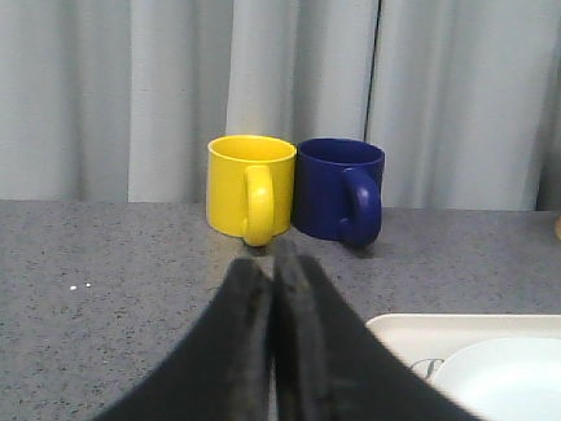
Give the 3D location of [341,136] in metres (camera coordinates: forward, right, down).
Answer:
(0.682, 0.066, -0.080)

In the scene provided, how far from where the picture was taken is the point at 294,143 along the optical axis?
0.706 m

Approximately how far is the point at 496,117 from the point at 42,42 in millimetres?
488

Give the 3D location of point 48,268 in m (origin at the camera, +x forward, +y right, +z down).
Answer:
(0.552, -0.199, 0.050)

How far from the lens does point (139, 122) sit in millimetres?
670

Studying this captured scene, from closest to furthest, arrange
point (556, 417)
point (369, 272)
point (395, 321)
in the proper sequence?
1. point (556, 417)
2. point (395, 321)
3. point (369, 272)

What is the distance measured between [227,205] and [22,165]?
0.781ft

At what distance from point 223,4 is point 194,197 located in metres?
0.216

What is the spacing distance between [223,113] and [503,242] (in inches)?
12.67

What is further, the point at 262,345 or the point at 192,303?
the point at 192,303

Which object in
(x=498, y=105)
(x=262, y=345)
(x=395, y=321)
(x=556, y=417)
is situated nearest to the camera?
(x=262, y=345)

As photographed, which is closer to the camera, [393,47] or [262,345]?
[262,345]

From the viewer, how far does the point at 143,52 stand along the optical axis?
64.0 centimetres

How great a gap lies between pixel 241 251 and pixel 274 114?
16.4cm

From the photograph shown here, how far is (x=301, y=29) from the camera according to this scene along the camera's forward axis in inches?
26.00

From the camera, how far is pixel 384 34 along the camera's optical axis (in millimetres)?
644

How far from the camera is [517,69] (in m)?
0.668

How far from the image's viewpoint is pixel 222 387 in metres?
0.075

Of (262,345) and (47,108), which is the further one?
(47,108)

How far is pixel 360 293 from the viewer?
0.542 meters

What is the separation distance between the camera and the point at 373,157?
648mm

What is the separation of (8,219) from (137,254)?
6.18 inches

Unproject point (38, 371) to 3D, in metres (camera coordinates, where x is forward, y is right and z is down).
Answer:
(0.426, -0.158, 0.104)
